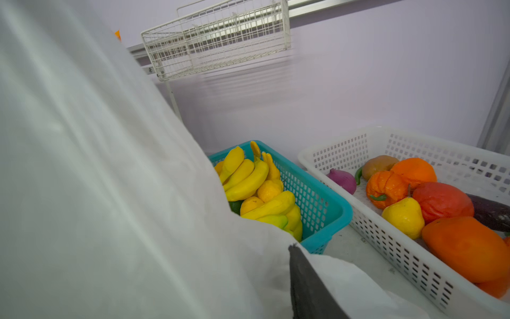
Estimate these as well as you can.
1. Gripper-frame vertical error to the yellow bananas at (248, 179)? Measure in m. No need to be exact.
0.10m down
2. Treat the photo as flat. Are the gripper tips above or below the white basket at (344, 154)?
below
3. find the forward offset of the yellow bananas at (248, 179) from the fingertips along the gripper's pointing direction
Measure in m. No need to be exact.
~0.22m
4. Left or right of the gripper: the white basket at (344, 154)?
right
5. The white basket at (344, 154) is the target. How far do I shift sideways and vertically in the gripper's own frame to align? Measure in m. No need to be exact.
0.24m right, 0.12m down
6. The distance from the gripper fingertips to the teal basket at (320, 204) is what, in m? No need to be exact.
~0.25m
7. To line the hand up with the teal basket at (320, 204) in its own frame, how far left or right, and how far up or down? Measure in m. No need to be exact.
0.12m right, 0.13m down
